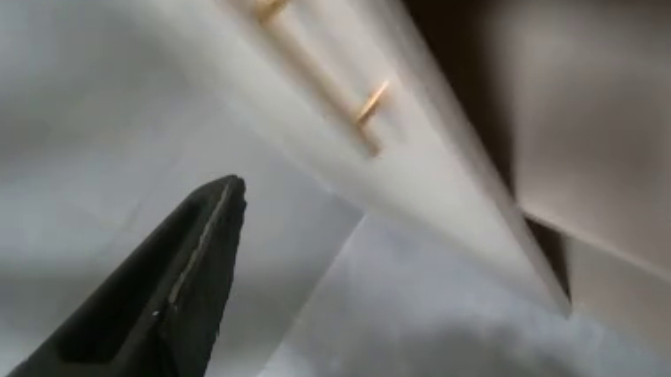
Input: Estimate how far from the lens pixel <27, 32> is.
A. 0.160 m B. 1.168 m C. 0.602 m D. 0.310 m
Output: C.
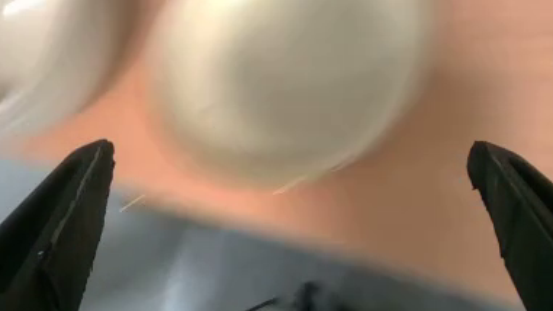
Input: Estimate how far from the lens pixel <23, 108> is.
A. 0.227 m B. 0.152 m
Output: A.
